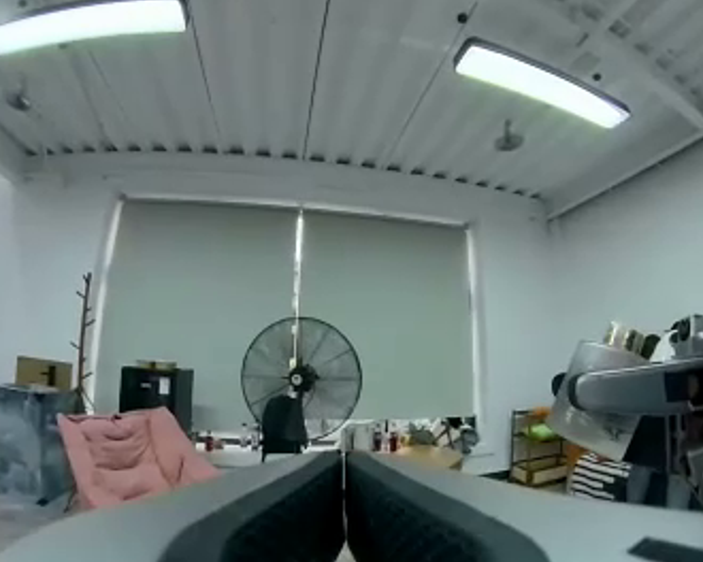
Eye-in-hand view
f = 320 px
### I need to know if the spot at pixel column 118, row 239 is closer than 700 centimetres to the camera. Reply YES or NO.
YES

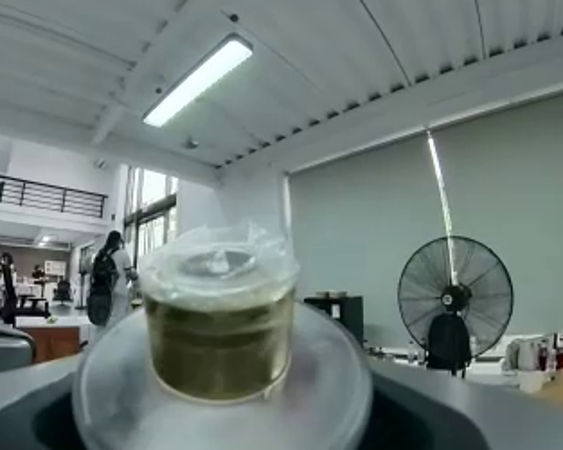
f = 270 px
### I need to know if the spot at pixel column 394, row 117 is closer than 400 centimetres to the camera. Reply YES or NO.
YES

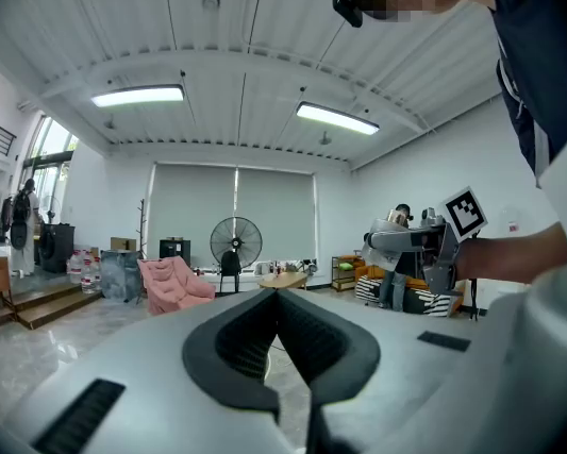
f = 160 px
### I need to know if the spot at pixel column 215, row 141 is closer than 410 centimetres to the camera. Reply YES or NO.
YES

